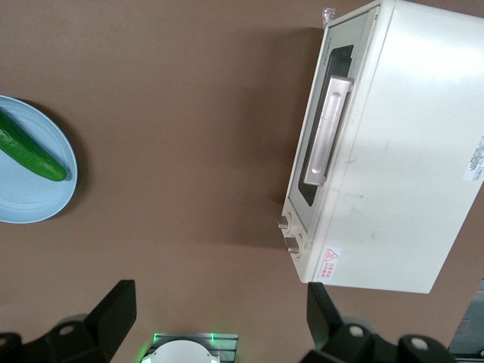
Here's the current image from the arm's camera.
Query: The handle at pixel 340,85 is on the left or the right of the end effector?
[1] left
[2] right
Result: [2]
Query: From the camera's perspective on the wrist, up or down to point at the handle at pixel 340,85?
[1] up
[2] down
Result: [1]
